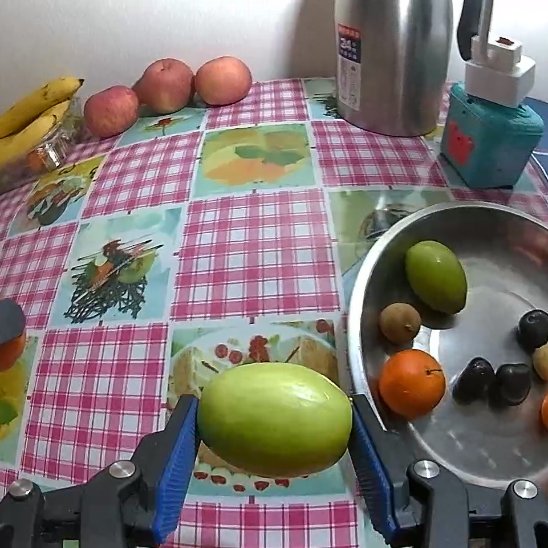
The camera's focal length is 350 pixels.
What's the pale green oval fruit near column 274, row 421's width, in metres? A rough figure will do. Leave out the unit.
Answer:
0.05
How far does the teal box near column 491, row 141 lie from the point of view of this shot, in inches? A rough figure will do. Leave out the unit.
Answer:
9
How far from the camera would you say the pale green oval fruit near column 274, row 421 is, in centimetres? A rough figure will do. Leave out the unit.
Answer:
10
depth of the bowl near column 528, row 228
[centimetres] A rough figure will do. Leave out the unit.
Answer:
22
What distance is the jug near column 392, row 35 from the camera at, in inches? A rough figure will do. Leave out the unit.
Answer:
9
